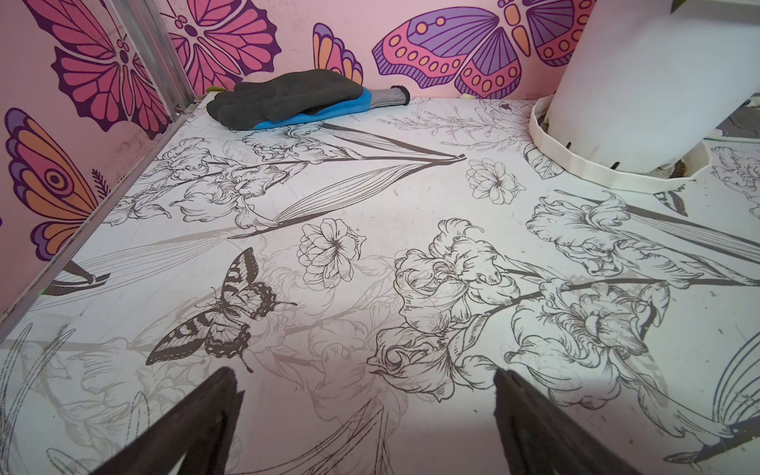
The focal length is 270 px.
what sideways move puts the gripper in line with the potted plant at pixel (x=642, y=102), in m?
right: 0.235 meters
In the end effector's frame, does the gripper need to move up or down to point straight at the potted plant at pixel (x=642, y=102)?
up
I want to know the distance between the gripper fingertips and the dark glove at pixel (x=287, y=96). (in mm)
about 320 millimeters
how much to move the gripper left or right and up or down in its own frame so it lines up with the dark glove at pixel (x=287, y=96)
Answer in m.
left: 0.096 meters, then up: 0.080 meters
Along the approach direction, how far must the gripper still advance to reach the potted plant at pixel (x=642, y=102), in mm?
about 188 millimeters
